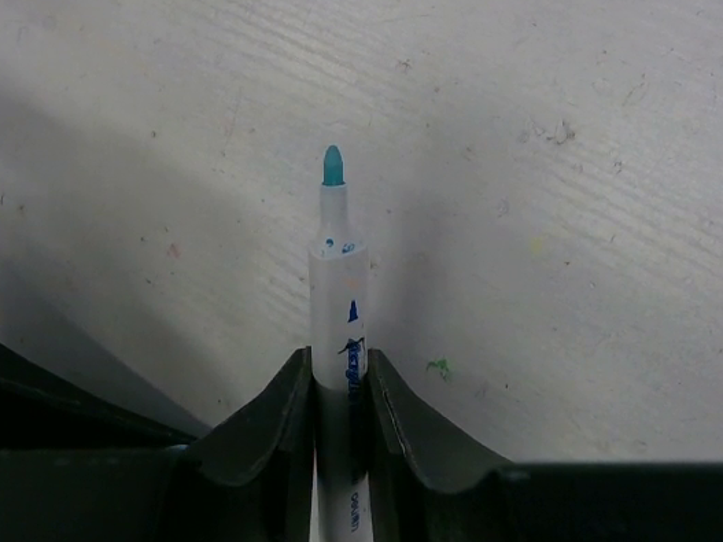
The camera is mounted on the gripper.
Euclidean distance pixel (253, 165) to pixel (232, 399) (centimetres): 7.1
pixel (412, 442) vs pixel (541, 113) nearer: pixel (412, 442)
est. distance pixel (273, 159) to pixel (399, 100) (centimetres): 3.8
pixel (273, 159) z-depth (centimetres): 14.9
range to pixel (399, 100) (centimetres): 13.9
